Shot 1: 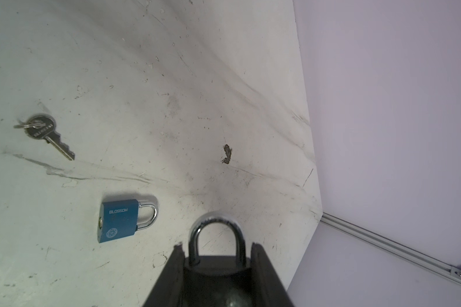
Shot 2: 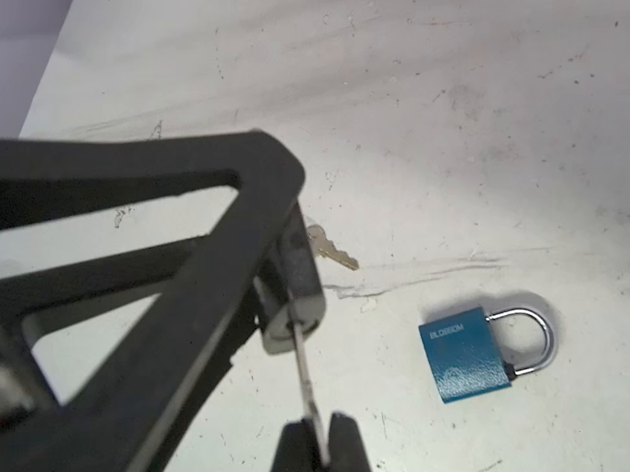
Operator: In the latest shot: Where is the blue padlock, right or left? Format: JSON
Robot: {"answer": "right"}
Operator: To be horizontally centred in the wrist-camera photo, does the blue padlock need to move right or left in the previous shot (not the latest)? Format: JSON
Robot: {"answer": "right"}
